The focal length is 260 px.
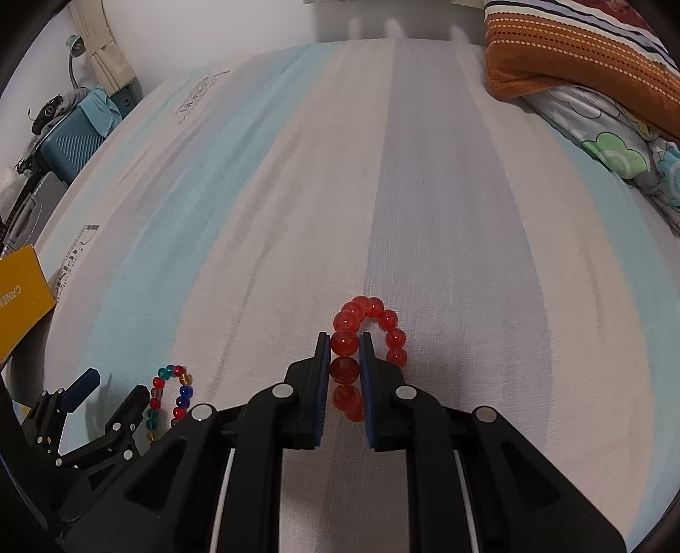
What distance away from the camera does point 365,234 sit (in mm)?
218

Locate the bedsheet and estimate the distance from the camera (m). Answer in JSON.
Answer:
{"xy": [446, 192], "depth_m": 0.236}

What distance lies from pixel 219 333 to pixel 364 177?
0.661 ft

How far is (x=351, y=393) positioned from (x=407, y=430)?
2.01 inches

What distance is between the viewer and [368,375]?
89 millimetres

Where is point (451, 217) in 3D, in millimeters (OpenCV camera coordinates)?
(94, -54, 219)

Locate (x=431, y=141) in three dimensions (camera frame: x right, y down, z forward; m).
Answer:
(0.105, -0.169, 0.284)

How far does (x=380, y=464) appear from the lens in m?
0.126

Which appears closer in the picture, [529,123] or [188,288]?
[188,288]

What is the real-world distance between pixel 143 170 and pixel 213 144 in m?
0.185

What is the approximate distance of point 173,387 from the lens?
160 millimetres

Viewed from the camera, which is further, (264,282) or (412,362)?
(264,282)

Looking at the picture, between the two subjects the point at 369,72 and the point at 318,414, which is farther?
the point at 369,72

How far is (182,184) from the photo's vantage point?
302 mm

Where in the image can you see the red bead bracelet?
(345, 343)

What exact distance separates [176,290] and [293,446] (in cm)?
21.0

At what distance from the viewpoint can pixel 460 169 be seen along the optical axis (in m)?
0.254

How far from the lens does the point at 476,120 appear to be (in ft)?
1.015

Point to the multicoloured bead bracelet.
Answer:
(170,396)

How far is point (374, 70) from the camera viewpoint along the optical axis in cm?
41.7
